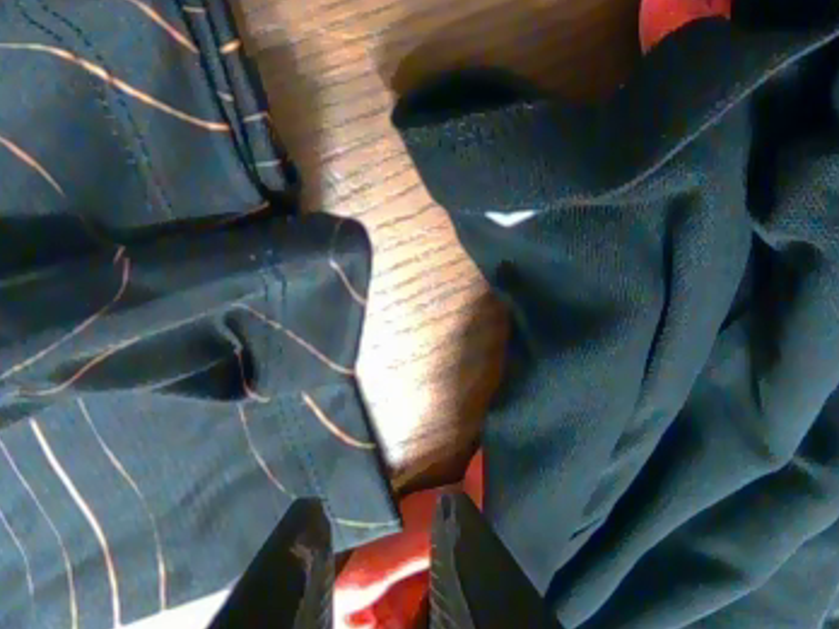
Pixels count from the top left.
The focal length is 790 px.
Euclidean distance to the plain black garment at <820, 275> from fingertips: 0.11 metres.
